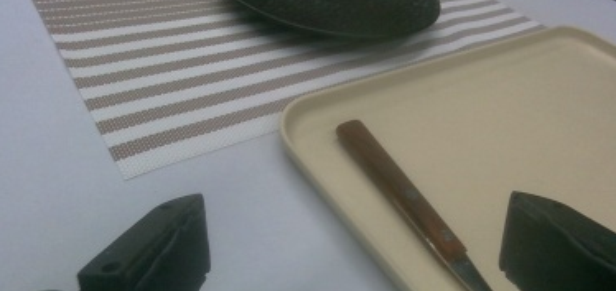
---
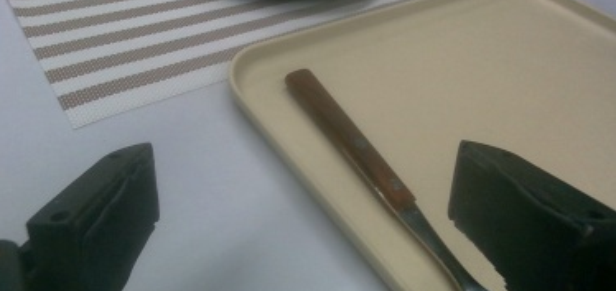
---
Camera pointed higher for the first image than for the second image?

yes

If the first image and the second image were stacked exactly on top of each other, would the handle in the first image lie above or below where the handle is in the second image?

below

